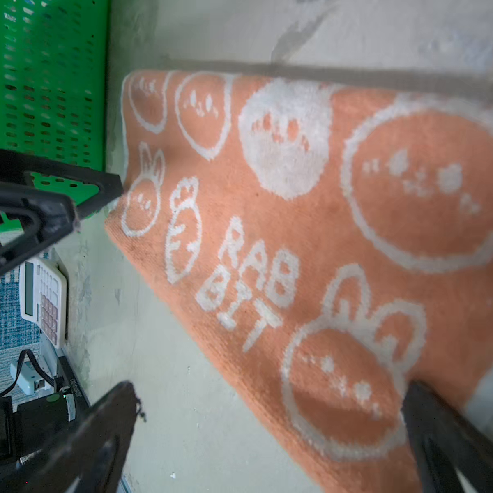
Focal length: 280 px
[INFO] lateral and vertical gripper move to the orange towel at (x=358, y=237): Right by 3.5 centimeters, up by 4.2 centimeters.
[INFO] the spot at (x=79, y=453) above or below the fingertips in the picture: Below.
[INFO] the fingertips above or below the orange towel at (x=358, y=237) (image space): Below.
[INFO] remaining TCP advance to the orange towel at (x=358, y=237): 3.2 centimeters.
